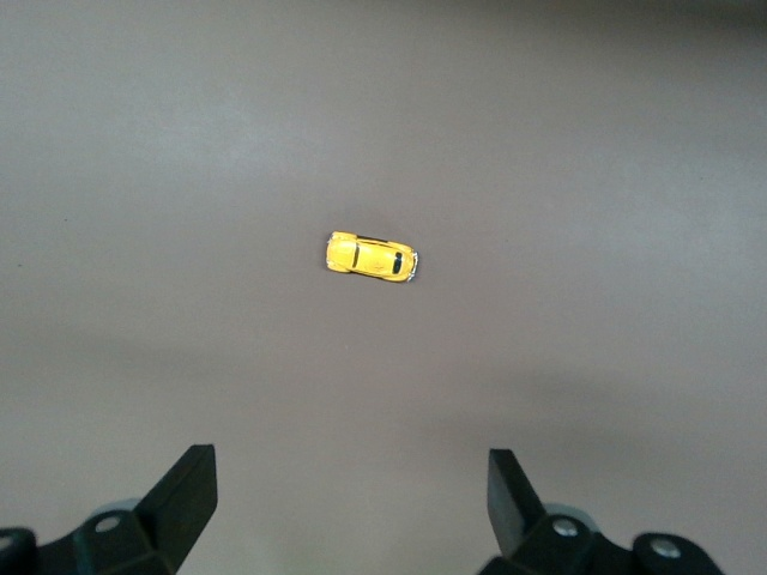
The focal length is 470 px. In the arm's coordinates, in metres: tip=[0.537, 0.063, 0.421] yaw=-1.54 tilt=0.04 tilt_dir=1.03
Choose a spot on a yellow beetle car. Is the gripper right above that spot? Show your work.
Yellow beetle car: at (352, 254)
Spot straight below the gripper: (385, 304)
Gap right in the picture ≈ -0.036 m
Gap up in the picture ≈ 0.064 m
Picture right, in the arm's axes = (cos(yaw), sin(yaw)) = (cos(-1.54), sin(-1.54)) = (0.031, -1.000)
Picture up, in the arm's axes = (-sin(yaw), cos(yaw)) = (1.000, 0.031)
Move = gap right × picture right + gap up × picture up = -0.036 × (0.031, -1.000) + 0.064 × (1.000, 0.031) = (0.063, 0.038) m
Goal = tip + move = (0.537, 0.063) + (0.063, 0.038) = (0.600, 0.101) m
Distance to move = √(0.063² + 0.038²) = 0.074 m
Lined up (within 0.02 m)? 0.074 ≥ 0.02, so no
